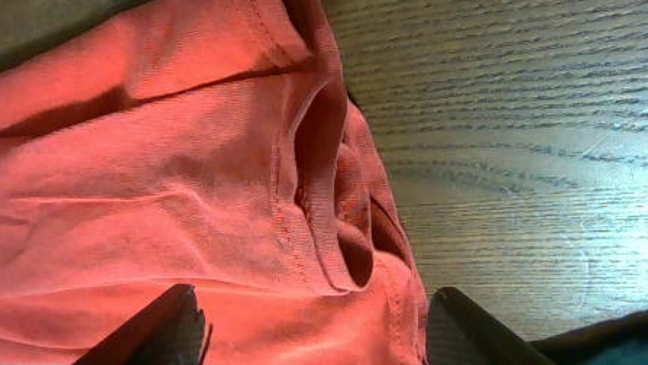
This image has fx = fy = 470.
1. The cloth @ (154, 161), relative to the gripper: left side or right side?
Left.
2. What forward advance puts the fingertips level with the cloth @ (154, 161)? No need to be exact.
Approximately 3 inches.
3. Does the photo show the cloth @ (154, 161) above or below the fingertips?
Above.
